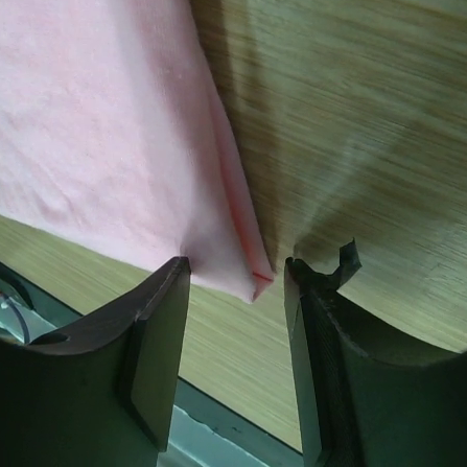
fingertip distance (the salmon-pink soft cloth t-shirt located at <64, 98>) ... 0.081m.
